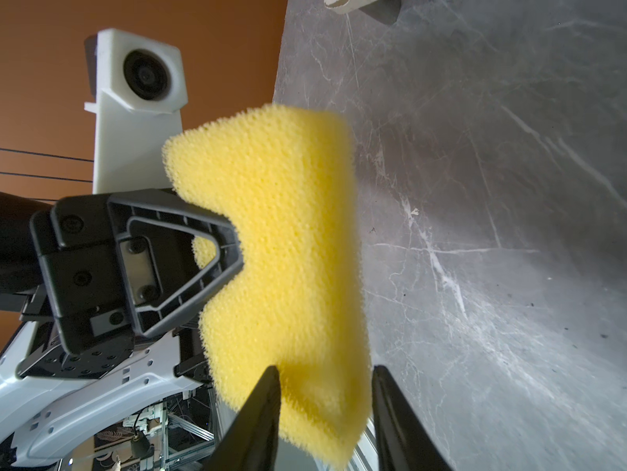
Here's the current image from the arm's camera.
<question>Would you say the held yellow sponge at (x=283, y=245) is behind the spot at pixel (x=118, y=35), depth-wise, from the camera's view? Answer in JSON.</question>
<answer>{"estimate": false}</answer>
<question>Who's closer to the camera, the spot at pixel (x=93, y=205) or the spot at pixel (x=45, y=46)? Answer in JSON.</question>
<answer>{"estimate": "spot at pixel (x=93, y=205)"}</answer>
<question>what is distance of the spot at pixel (x=583, y=184) to the camera
Use meters. Answer in JSON.</question>
<answer>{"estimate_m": 0.133}</answer>
<question>I want to know how far the spot at pixel (x=33, y=185) is from the camera. Use meters. Answer in JSON.</question>
<answer>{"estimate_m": 0.462}</answer>
<question>Which has the larger depth value, the spot at pixel (x=333, y=105) or the spot at pixel (x=517, y=379)? Answer in JSON.</question>
<answer>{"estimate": "spot at pixel (x=333, y=105)"}</answer>
<question>Please give distance of the held yellow sponge at (x=283, y=245) from the spot at pixel (x=333, y=105). Use meters. Answer in JSON.</question>
<answer>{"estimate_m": 0.297}</answer>
